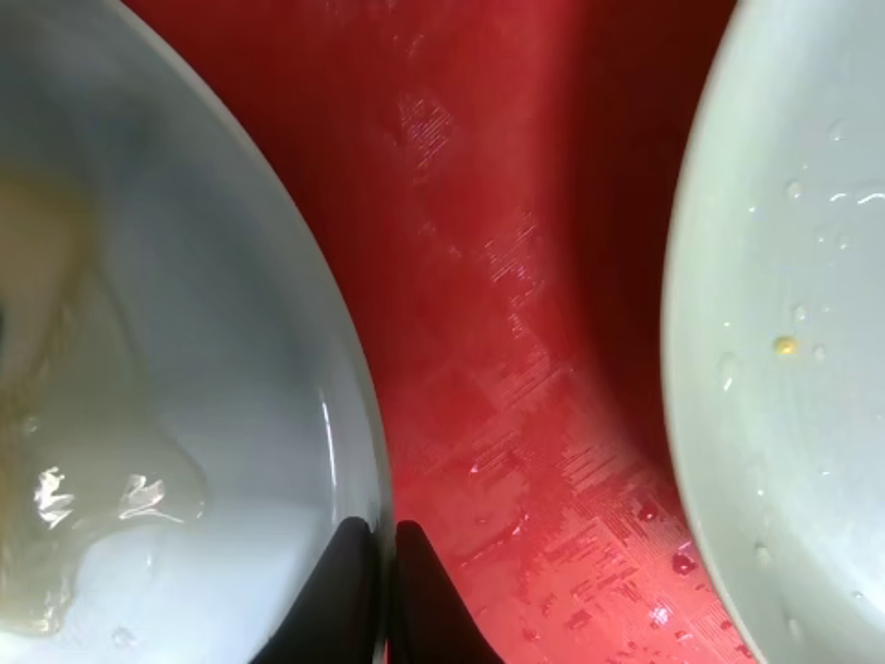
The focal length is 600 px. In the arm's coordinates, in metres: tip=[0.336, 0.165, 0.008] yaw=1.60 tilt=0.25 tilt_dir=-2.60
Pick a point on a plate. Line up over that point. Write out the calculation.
Plate: pixel (819, 325)
Going straight down, the gripper lands at: (385, 512)
Gap right in the picture: about 0.066 m
Gap up in the picture: about 0.036 m
Picture right, in the arm's axes = (cos(yaw), sin(yaw)) = (cos(1.60), sin(1.60)) = (-0.029, 1.000)
Picture up, in the arm's axes = (-sin(yaw), cos(yaw)) = (-1.000, -0.029)
Move = gap right * picture right + gap up * picture up = 0.066 * (-0.029, 1.000) + 0.036 * (-1.000, -0.029) = (-0.038, 0.065) m
New position = tip + move = (0.336, 0.165) + (-0.038, 0.065) = (0.298, 0.230) m
Distance to move = sqrt((-0.038)^2 + 0.065^2) = 0.075 m
Already lined up (within 0.02 m)? 0.075 >= 0.02, so no
